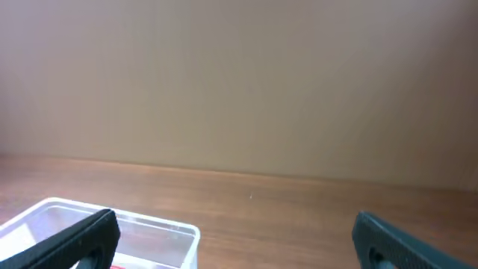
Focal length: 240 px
- left/right shift for the container at (158,242) (centimeters): left by 13.5
- the container at (158,242) depth along approach from the fingertips (centimeters): 22.4
